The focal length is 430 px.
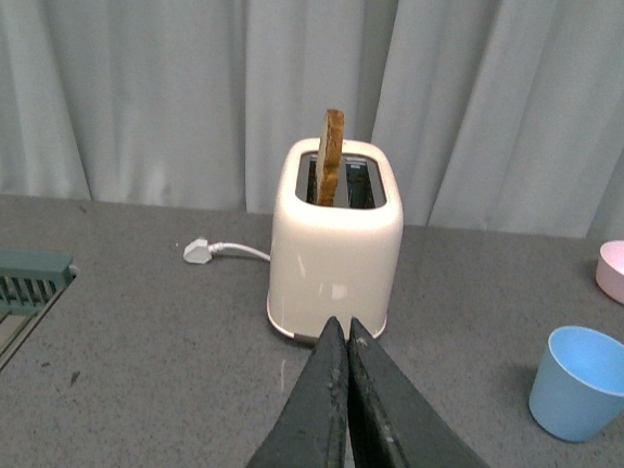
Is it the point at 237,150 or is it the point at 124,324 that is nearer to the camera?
the point at 124,324

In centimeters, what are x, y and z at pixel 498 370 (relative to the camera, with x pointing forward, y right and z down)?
(47.3, 20.3, 14.9)

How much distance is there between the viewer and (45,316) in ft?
1.620

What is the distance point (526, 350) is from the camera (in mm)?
502

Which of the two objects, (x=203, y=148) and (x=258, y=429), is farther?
(x=203, y=148)

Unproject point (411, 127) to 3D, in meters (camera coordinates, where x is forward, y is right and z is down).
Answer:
(0.651, 0.148, -0.158)

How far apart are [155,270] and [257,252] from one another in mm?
141

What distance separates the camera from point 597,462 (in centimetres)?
38.8

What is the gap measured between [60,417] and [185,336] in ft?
0.466

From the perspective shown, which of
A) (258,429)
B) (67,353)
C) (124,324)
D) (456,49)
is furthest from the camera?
(456,49)

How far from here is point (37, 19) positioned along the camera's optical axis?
1.928ft

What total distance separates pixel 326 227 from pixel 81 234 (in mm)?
444

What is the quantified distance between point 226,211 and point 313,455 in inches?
27.53

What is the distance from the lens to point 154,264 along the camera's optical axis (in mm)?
594

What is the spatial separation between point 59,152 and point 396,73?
0.544 metres

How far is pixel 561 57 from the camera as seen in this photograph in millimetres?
599

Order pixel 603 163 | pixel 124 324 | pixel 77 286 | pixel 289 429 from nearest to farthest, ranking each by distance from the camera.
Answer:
pixel 289 429, pixel 124 324, pixel 77 286, pixel 603 163

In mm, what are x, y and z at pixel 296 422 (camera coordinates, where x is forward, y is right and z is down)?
(65, -2, 29)

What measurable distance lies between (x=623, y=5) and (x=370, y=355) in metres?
0.690

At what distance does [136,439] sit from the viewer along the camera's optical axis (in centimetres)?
37.1

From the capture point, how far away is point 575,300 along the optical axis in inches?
23.29

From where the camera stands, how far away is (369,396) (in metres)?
0.073

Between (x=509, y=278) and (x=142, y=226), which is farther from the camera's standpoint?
(x=142, y=226)
